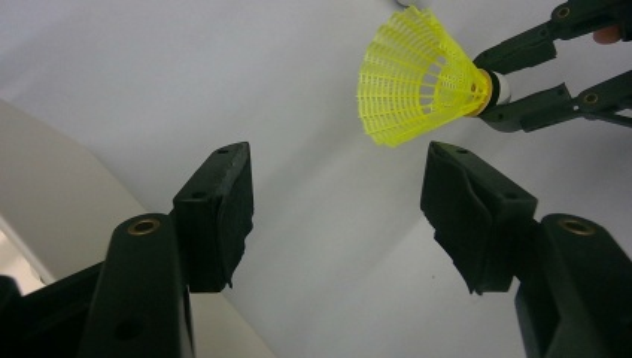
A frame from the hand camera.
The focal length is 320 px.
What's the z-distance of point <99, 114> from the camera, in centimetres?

23.2 cm.

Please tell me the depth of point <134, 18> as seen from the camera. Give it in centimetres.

25.1 cm.

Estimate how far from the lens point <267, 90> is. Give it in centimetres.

24.7 cm.

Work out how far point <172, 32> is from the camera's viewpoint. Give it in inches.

9.9 in.

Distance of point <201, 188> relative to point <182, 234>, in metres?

0.012 m.

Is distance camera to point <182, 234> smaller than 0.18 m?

Yep.

